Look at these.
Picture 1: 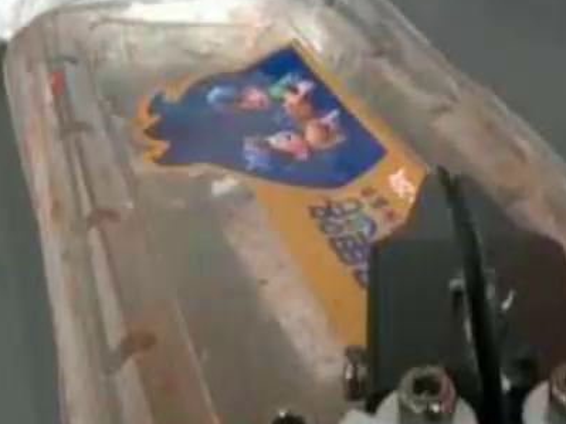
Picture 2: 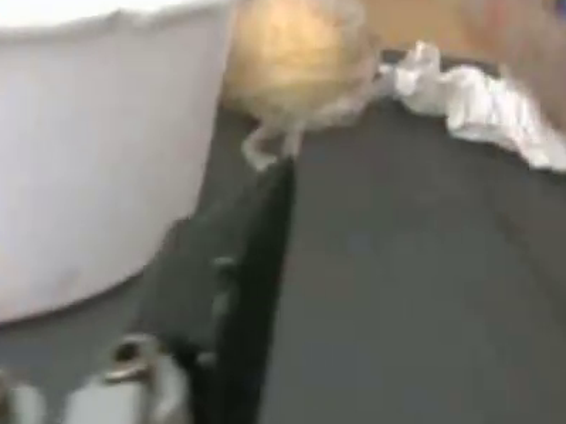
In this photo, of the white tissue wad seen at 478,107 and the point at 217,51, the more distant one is the white tissue wad seen at 478,107.
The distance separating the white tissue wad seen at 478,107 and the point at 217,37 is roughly 20.8 centimetres.
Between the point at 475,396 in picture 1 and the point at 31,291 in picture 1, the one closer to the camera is the point at 475,396 in picture 1.
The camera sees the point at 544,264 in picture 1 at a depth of 11.5 centimetres.
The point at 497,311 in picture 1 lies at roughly 10.8 centimetres from the camera.
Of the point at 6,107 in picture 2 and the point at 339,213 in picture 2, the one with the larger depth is the point at 339,213 in picture 2.
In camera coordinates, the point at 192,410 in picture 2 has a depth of 8.4 centimetres.
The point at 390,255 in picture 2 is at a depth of 32.5 centimetres.
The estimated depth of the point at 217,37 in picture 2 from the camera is 26.9 centimetres.
